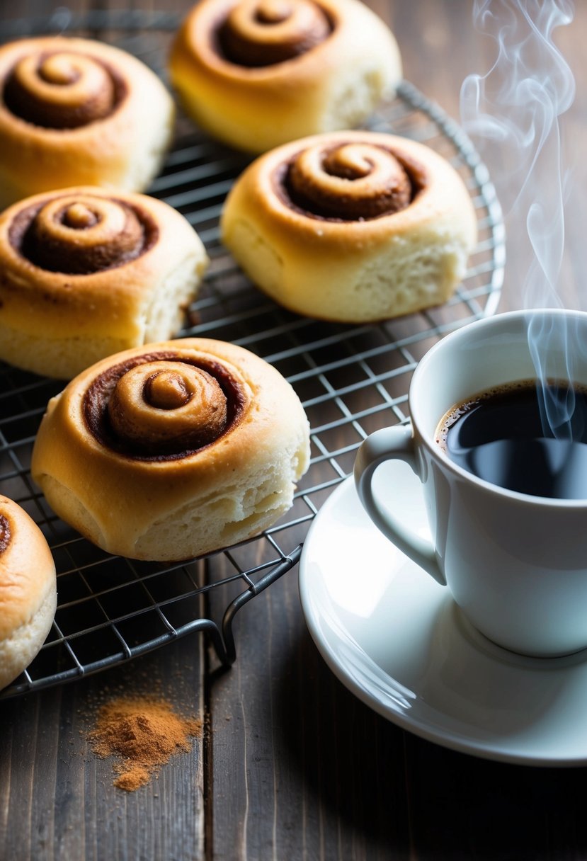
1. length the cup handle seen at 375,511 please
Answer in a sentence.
The overall length of the cup handle seen at 375,511 works out to 4.6 cm.
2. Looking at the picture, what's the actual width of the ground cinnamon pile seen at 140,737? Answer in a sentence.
The ground cinnamon pile seen at 140,737 is approximately 3.2 cm in width.
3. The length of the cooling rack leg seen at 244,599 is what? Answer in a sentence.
The maximum extent of the cooling rack leg seen at 244,599 is roughly 4.0 cm.
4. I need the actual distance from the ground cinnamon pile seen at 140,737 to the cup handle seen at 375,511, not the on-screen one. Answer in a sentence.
Taking depth into account, the ground cinnamon pile seen at 140,737 and the cup handle seen at 375,511 are 9.3 cm apart.
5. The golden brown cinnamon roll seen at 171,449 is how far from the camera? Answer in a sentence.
The distance from the camera to the golden brown cinnamon roll seen at 171,449 is 45.3 cm.
